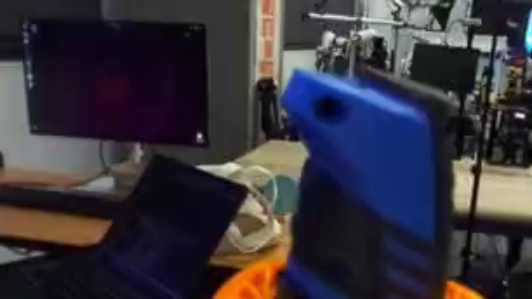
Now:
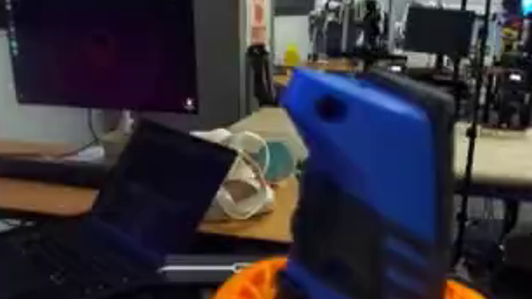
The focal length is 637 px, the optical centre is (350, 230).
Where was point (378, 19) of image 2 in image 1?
[384, 56]
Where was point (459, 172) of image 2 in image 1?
[463, 207]
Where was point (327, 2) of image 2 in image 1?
[334, 38]
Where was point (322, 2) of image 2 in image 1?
[329, 38]
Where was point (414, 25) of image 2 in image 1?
[419, 61]
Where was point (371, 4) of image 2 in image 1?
[378, 41]
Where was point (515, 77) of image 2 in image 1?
[519, 115]
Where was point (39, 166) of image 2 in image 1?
[49, 195]
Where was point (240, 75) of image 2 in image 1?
[249, 109]
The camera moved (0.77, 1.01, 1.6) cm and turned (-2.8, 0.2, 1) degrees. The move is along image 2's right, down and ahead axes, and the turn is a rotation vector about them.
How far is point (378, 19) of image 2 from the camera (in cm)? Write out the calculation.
Same point in image 1: (384, 56)
Lens distortion: small
With the camera's turn undone = (384, 56) rotated by (2.8, -0.2, -1) degrees = (379, 22)
Parallax in y = 22 - 19 = 3 px, too small to triangulate
Depth by eye ≈ 412.3 cm
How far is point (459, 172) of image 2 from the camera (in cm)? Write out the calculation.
Same point in image 1: (463, 207)
Lens distortion: small
With the camera's turn undone = (463, 207) rotated by (2.8, -0.2, -1) degrees = (460, 174)
Parallax in y = 174 - 172 = 2 px, too small to triangulate
Depth by eye ≈ 204.6 cm
